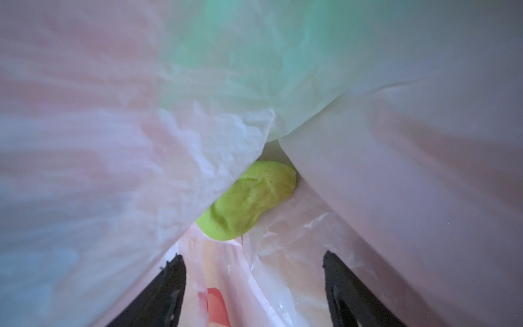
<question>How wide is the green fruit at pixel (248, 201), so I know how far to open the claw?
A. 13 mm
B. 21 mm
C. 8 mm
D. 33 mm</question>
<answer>D. 33 mm</answer>
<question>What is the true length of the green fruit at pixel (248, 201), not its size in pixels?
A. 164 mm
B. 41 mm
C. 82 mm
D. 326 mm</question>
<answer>C. 82 mm</answer>
